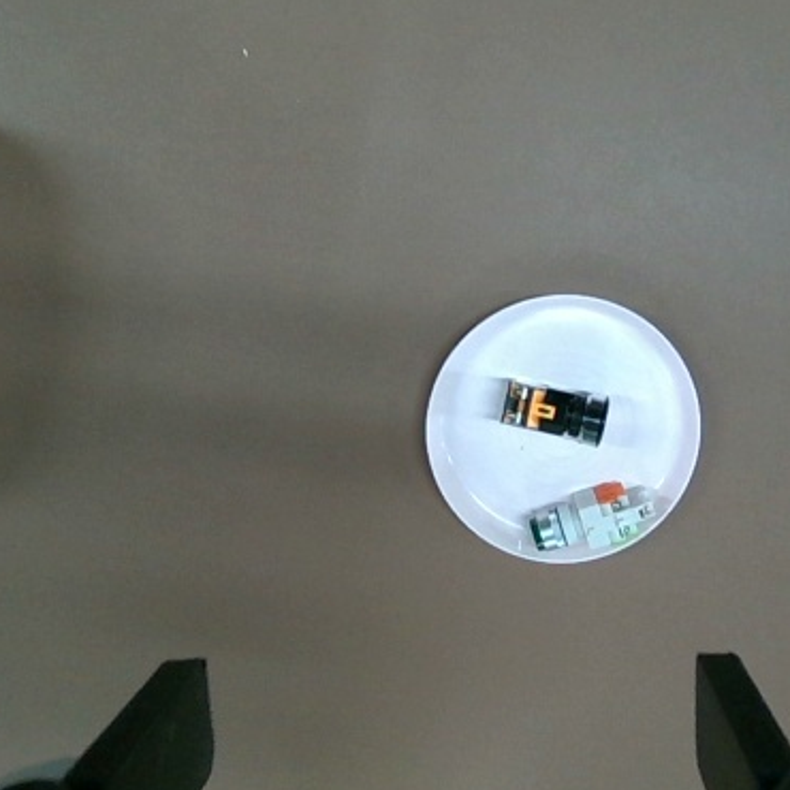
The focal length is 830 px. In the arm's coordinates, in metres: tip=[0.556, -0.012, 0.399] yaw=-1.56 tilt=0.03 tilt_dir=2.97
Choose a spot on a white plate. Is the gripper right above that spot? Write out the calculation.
White plate: at (579, 344)
Spot straight below the gripper: (487, 373)
Gap right in the picture ≈ 0.062 m
Gap up in the picture ≈ 0.018 m
Picture right, in the arm's axes = (cos(yaw), sin(yaw)) = (cos(-1.56), sin(-1.56)) = (0.011, -1.000)
Picture up, in the arm's axes = (-sin(yaw), cos(yaw)) = (1.000, 0.011)
Move = gap right · picture right + gap up · picture up = 0.062 · (0.011, -1.000) + 0.018 · (1.000, 0.011) = (0.019, -0.062) m
Goal = tip + move = (0.556, -0.012) + (0.019, -0.062) = (0.575, -0.074) m
Distance to move = √(0.019² + (-0.062)²) = 0.065 m
Lined up (within 0.02 m)? 0.065 ≥ 0.02, so no
